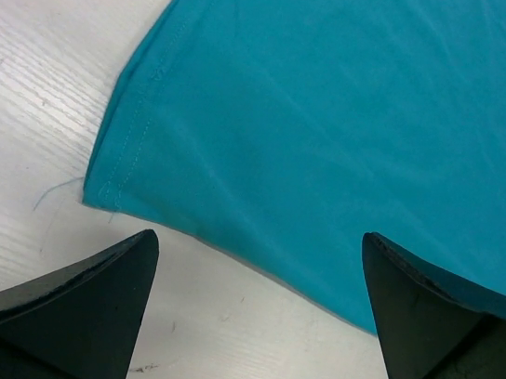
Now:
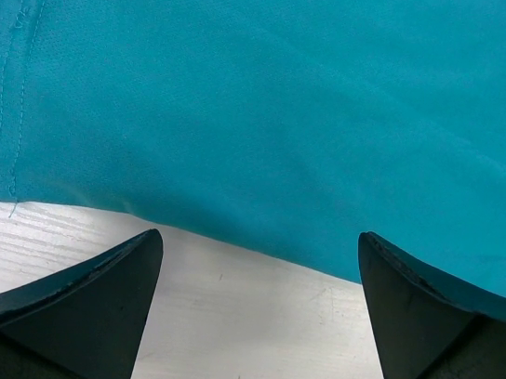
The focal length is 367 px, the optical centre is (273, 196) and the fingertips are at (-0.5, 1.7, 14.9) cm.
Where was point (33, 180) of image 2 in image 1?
[133, 196]
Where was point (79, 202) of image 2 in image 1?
[159, 220]
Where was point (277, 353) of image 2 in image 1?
[271, 372]
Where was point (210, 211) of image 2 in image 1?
[250, 243]
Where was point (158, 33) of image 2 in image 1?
[242, 103]
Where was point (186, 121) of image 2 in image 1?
[249, 170]
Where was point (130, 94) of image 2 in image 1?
[217, 143]
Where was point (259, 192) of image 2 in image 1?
[286, 233]
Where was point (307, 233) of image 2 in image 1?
[311, 271]
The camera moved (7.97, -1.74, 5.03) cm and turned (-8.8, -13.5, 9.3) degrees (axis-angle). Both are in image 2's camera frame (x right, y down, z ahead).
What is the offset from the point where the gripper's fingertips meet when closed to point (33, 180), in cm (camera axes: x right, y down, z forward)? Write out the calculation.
Same point in image 1: (133, 196)
Lens distortion: small
Corrected for the turn = (133, 196) rotated by (8.8, 13.5, -9.3) degrees = (222, 156)
Disparity in x = 222 - 33 = 189 px
Pixels from centre = 222 - 273 = -51 px
Depth = (focal length · move right - pixels from centre · move ahead) / disparity = (367 · 7.97 - (-51) · 5.03) / 189 = (2924.99 - (-256.53)) / 189 = 3181.52 / 189 = 16.8 cm
Right of the camera = (x - centre x) · depth / focal length = (33 - 273) · 16.8 / 367 = -11.0 cm
Down from the camera = (y - centre y) · depth / focal length = (180 - 196) · 16.8 / 367 = -0.7 cm
Offset = (right, down, depth) - fingertips = (-11.0, -0.7, 16.8) - (-0.5, 1.7, 14.9) = (-10.5, -2.4, 1.9) cm
Between the fingers? no
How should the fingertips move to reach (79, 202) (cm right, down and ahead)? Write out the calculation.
Same point in image 1: (159, 220)
Lens distortion: small
Corrected for the turn = (159, 220) rotated by (8.8, 13.5, -9.3) degrees = (249, 174)
Disparity in x = 249 - 79 = 170 px
Pixels from centre = 249 - 273 = -24 px
Depth = (focal length · move right - pixels from centre · move ahead) / disparity = (367 · 7.97 - (-24) · 5.03) / 170 = (2924.99 - (-120.72)) / 170 = 3045.71 / 170 = 17.9 cm
Right of the camera = (x - centre x) · depth / focal length = (79 - 273) · 17.9 / 367 = -9.5 cm
Down from the camera = (y - centre y) · depth / focal length = (202 - 196) · 17.9 / 367 = 0.3 cm
Offset = (right, down, depth) - fingertips = (-9.5, 0.3, 17.9) - (-0.5, 1.7, 14.9) = (-9.0, -1.4, 3.0) cm
Between the fingers? no
